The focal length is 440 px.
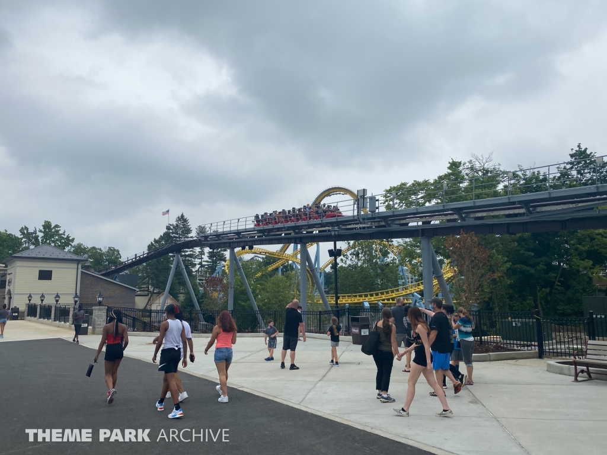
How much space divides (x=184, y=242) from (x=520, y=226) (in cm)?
2856

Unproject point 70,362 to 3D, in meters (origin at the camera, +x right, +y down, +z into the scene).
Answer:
(-6.90, 4.00, 13.19)

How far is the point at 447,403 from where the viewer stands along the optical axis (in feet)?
23.1

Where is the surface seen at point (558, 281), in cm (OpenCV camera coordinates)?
(1991, 424, 3478)

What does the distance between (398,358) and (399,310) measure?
5374 mm

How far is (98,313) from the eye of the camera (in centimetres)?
2291

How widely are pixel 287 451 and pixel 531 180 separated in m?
37.5

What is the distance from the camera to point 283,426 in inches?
248

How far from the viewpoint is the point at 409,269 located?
51.6 meters

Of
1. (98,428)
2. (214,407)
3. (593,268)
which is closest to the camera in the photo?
(98,428)

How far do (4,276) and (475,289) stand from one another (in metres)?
53.9

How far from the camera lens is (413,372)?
6672 millimetres

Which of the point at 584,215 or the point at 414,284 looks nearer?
the point at 584,215

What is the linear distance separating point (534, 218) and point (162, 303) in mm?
34295

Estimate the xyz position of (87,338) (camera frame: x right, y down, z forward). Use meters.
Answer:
(-10.16, 5.22, 20.91)

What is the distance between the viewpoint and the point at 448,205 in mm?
24188

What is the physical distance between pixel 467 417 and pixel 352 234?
23648 millimetres

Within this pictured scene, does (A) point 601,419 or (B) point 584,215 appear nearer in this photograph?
(A) point 601,419

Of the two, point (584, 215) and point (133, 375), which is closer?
point (133, 375)

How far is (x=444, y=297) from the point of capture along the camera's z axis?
27.6 meters

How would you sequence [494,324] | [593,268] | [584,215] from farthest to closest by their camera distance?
[593,268] → [584,215] → [494,324]

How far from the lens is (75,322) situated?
62.7ft

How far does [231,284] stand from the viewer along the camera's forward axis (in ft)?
120
